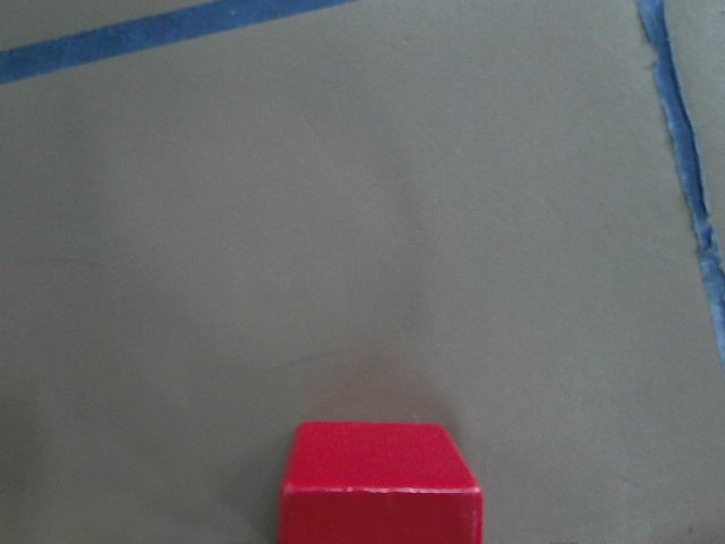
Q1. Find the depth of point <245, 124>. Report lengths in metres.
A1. 0.172m

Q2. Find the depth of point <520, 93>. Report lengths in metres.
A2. 0.176m

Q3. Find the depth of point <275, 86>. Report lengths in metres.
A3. 0.172m

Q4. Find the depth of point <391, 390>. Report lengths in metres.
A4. 0.175m

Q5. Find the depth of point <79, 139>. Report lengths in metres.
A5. 0.170m

